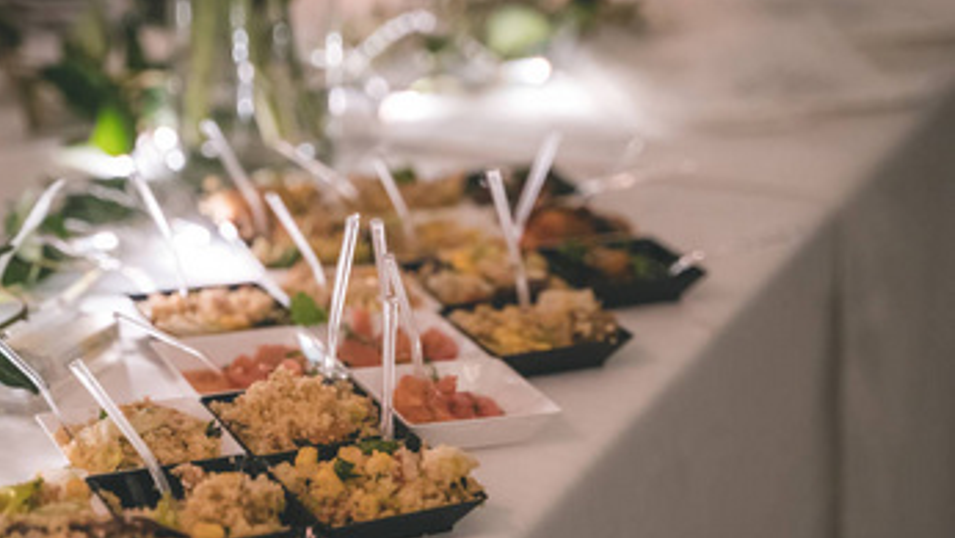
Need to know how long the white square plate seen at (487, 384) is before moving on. 9.5 cm.
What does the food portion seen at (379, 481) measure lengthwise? 8.3 cm.
